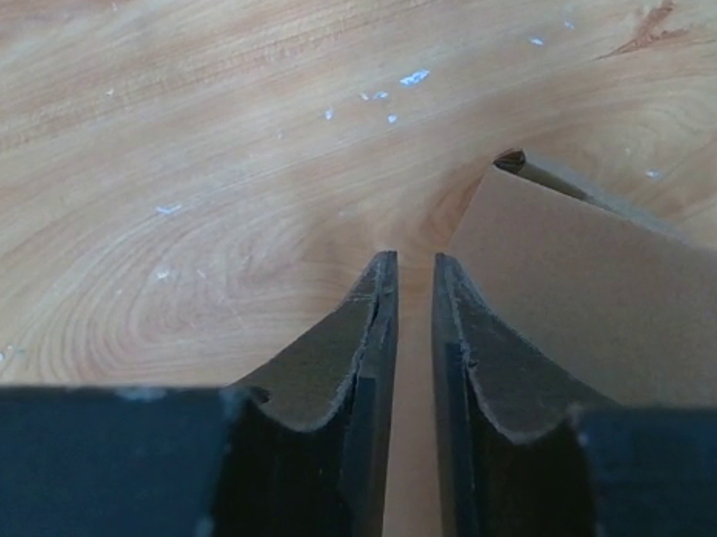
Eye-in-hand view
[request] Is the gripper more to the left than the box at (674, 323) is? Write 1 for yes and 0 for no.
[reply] 1
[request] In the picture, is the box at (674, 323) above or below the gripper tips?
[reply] below
